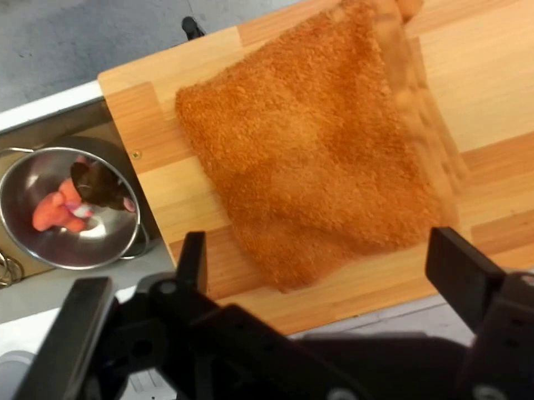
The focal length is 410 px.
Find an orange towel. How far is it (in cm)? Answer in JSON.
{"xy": [319, 155], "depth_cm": 28.4}
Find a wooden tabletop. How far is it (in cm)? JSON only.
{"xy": [513, 99], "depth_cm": 29.0}
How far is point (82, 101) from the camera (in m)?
0.309
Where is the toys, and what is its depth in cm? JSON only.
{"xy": [57, 210], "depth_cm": 38.0}
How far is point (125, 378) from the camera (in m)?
0.112
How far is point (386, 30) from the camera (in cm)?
25.2
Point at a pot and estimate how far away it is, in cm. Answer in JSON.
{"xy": [68, 245], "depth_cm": 39.0}
